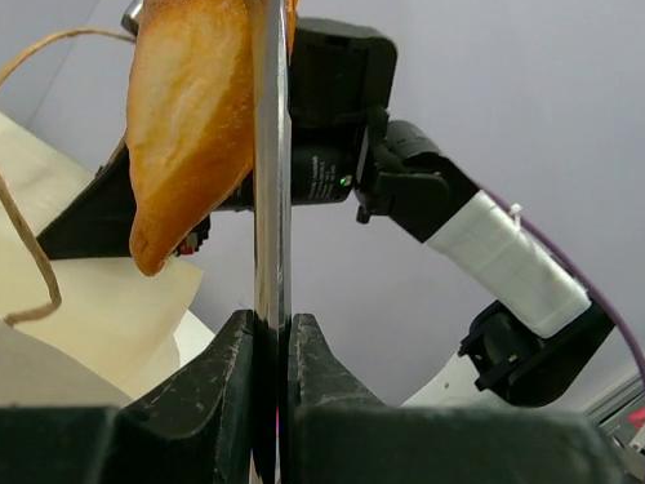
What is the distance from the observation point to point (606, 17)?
2.320 ft

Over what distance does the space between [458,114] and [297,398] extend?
74.5 cm

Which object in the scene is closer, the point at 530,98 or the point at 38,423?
the point at 38,423

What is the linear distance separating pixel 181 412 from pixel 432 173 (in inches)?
11.86

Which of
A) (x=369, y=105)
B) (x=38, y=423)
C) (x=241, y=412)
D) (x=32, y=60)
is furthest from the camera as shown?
(x=32, y=60)

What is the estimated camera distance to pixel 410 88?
2.531 feet

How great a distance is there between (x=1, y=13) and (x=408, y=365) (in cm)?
82.4

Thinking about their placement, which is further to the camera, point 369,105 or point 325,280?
point 325,280

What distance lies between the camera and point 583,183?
751 mm

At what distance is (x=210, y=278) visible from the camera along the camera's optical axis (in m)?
0.904

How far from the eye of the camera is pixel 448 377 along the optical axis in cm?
52.9

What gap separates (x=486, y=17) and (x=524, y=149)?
0.630 feet

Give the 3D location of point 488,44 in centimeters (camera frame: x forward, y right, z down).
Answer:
(74.2, 23.4, -27.9)

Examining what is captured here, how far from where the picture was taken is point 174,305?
1.077 feet

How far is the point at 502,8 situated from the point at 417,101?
16.4 centimetres

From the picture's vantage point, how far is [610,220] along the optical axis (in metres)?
0.752

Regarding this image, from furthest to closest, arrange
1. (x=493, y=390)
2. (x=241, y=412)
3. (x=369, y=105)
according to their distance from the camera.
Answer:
(x=493, y=390) > (x=369, y=105) > (x=241, y=412)

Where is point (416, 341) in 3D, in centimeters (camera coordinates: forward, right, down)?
(85.4, 15.7, 16.8)

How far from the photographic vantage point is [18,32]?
0.754 metres

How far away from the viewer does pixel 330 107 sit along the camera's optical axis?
0.318m

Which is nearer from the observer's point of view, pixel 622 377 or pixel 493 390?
pixel 493 390

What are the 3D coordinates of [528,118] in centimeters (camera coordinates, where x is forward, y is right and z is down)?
(74.9, 29.4, -17.7)

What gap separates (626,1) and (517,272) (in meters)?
0.499
